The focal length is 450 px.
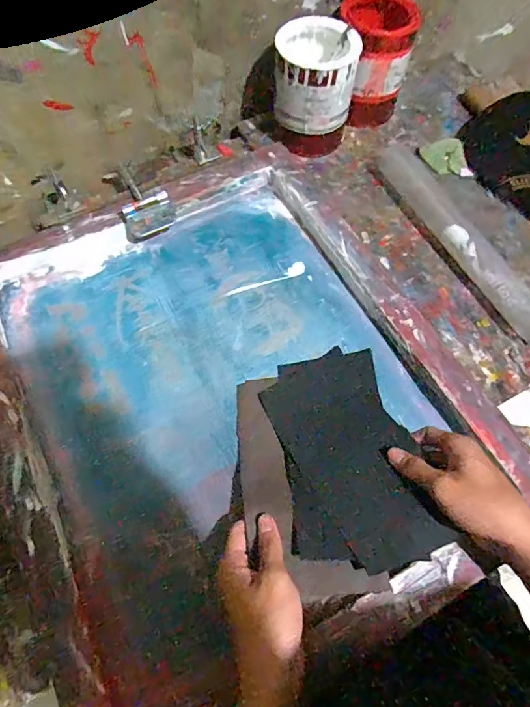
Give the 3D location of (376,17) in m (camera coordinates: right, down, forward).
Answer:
(0.153, -0.463, 0.625)

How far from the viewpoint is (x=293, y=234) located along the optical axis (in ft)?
2.01

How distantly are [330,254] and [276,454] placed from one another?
26.9cm

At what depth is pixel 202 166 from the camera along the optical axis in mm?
633

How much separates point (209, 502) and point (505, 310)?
0.41m

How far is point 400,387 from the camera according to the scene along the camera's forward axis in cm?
51.9

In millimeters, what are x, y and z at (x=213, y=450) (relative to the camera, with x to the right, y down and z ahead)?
(-53, 102, 473)

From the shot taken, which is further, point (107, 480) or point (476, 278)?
point (476, 278)

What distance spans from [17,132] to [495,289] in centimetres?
63.7

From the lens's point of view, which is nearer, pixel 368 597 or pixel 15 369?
pixel 368 597

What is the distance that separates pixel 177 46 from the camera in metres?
0.61

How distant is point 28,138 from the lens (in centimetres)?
59.8

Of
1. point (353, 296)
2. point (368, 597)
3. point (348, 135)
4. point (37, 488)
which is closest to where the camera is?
point (368, 597)

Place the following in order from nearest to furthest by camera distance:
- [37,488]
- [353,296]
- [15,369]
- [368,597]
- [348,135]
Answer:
1. [368,597]
2. [37,488]
3. [15,369]
4. [353,296]
5. [348,135]

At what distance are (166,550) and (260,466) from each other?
118 millimetres

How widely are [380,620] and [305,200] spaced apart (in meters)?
0.48

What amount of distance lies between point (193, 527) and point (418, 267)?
1.377 feet

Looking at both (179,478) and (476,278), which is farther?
(476,278)

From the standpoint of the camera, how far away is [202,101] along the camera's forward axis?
665 millimetres

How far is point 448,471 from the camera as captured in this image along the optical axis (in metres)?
0.39

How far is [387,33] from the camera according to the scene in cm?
62.8

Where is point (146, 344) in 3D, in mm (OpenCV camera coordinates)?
(-138, -11, 525)

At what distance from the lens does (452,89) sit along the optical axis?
769 mm
